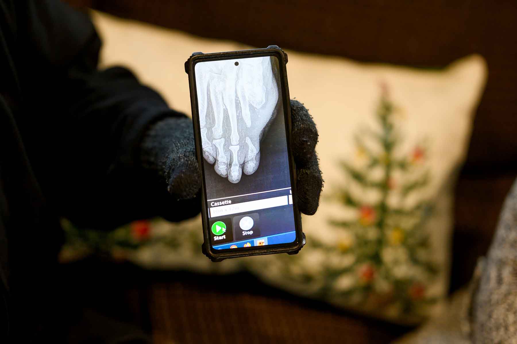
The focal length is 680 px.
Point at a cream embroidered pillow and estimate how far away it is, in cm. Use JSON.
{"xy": [358, 162], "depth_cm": 80.7}
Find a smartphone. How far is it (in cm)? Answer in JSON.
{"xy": [244, 152], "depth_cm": 54.6}
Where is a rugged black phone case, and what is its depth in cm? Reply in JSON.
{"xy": [199, 154], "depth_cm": 54.3}
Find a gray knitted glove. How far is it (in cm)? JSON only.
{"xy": [186, 171], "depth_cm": 53.2}
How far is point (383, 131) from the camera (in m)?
0.811
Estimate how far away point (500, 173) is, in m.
0.909
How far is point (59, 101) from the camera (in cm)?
76.7
